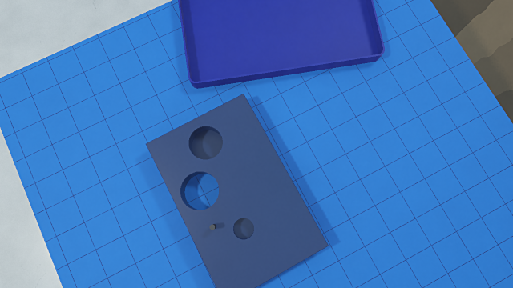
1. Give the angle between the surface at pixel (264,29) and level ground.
Approx. 0 deg
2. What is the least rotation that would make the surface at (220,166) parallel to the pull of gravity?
Approx. 90 deg
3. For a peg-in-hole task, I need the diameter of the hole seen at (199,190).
Approx. 3 centimetres
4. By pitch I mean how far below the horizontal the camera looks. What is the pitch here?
Approx. 79 deg
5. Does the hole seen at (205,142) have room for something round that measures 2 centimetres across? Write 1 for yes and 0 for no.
1
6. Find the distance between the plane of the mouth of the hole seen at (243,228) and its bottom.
Approx. 1 centimetre
